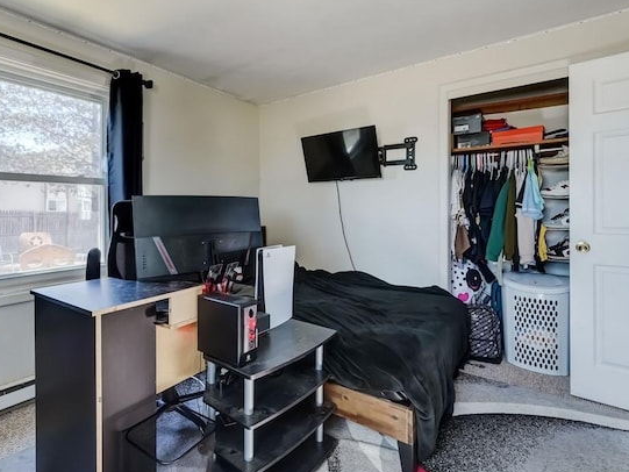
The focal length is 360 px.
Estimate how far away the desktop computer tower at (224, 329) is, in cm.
140.1
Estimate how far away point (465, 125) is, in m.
2.900
